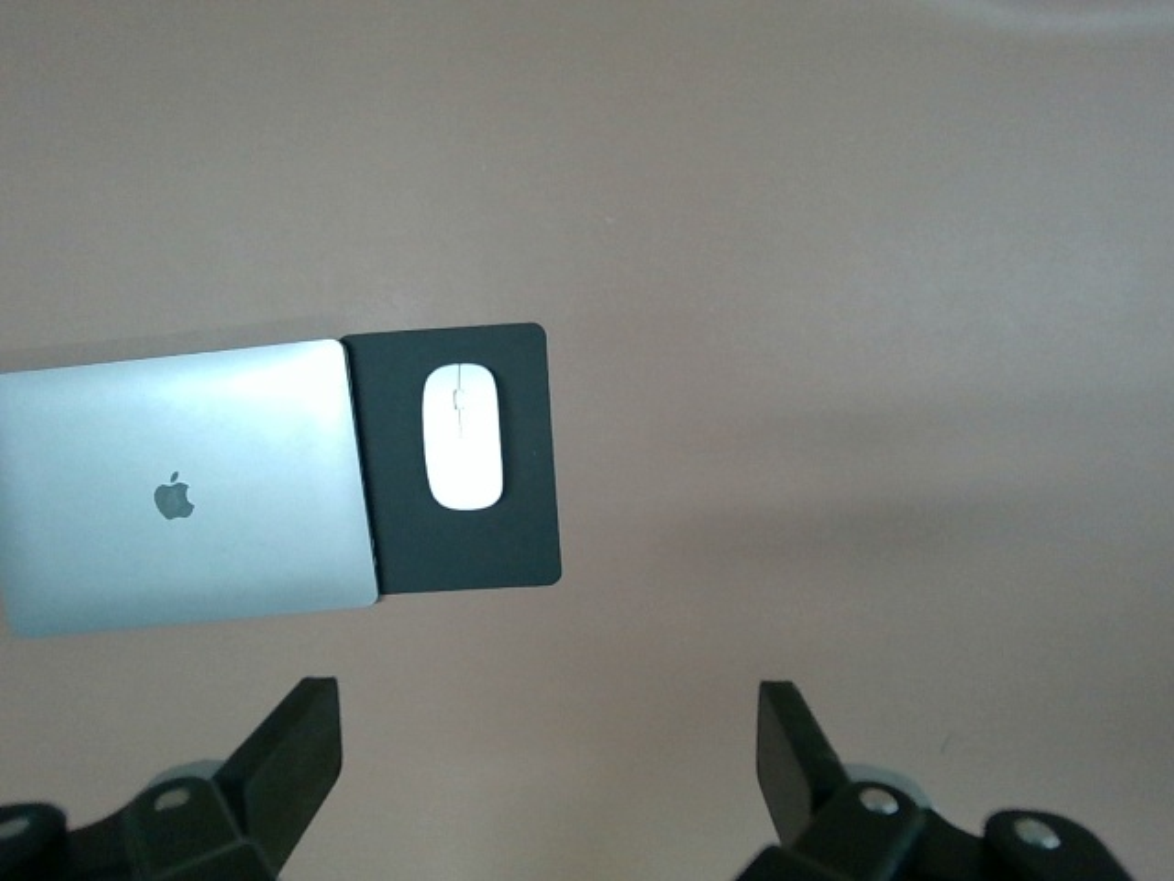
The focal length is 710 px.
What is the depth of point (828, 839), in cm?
9.6
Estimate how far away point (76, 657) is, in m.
0.58
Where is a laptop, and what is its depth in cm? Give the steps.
Pixel: (180, 487)
Edges: (164, 358), (192, 621)
Apparent size = √((192 - 164)² + (621 - 358)²) = 264 px
Actual size ≈ 21.0 cm
Distance from the camera = focal length · actual size / apparent size = 710 · 21.0 / 264 = 56.5 cm
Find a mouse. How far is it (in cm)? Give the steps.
Pixel: (459, 408)
Edges: (457, 363), (465, 510)
Apparent size = √((465 - 457)² + (510 - 363)²) = 147 px
Actual size ≈ 11.5 cm
Distance from the camera = focal length · actual size / apparent size = 710 · 11.5 / 147 = 55.5 cm
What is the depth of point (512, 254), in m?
0.54
